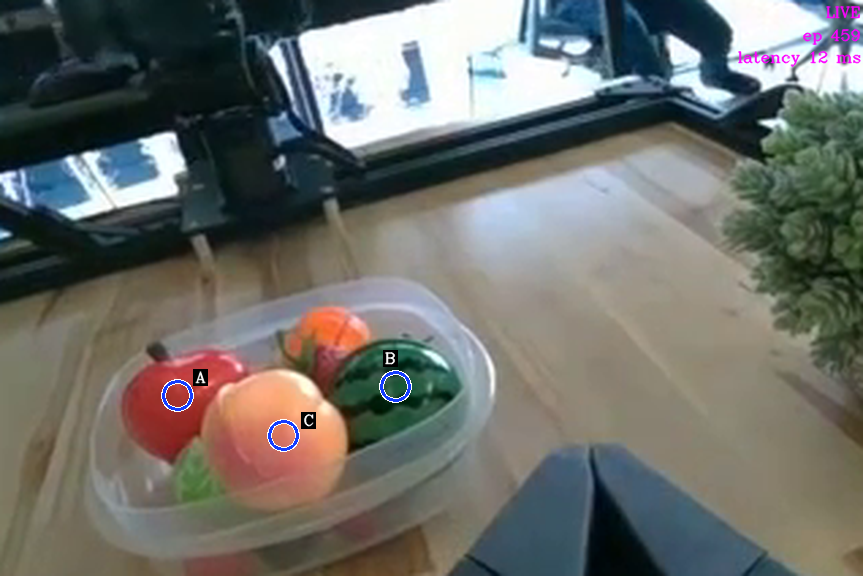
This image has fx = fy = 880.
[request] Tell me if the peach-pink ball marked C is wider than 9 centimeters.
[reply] nope
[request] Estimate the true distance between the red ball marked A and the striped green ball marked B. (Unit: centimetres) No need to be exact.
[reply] roughly 10 centimeters
